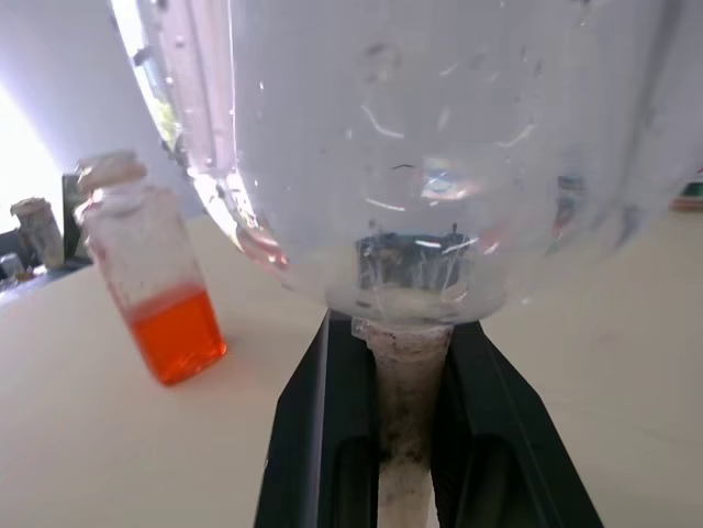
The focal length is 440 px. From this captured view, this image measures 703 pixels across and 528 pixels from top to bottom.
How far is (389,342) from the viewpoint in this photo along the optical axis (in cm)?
6.3

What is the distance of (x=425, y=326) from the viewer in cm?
6.1

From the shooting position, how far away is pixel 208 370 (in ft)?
1.04

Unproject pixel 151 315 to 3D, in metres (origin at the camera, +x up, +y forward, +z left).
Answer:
(-0.035, 0.298, 0.136)

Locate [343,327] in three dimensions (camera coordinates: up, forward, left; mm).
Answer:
(-10, 69, 1)

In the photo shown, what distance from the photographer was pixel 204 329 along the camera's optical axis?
321 millimetres

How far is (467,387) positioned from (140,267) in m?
0.28

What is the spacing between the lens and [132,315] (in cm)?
29.3

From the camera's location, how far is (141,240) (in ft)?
0.93

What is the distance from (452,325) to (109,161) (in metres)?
0.28

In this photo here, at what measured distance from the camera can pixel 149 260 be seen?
0.949 ft

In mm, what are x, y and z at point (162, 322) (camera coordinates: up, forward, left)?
(-41, 302, 130)

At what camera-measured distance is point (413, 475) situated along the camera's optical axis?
7.4 centimetres

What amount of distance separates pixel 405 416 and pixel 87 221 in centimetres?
26.6

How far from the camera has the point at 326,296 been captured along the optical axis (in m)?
0.06
